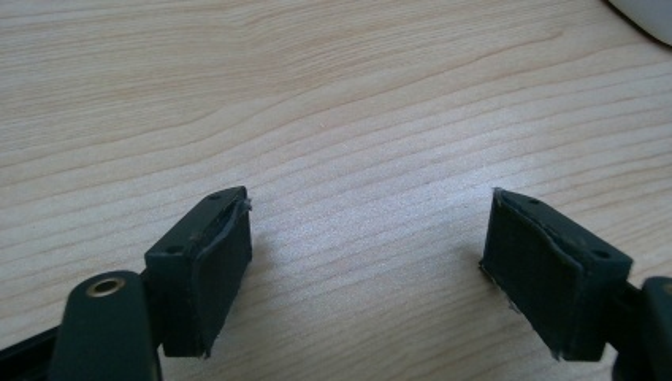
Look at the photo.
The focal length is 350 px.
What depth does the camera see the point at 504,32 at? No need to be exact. Around 16 cm.
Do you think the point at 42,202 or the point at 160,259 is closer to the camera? The point at 160,259.
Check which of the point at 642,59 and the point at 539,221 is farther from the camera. The point at 642,59.
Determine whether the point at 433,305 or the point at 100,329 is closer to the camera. The point at 100,329.
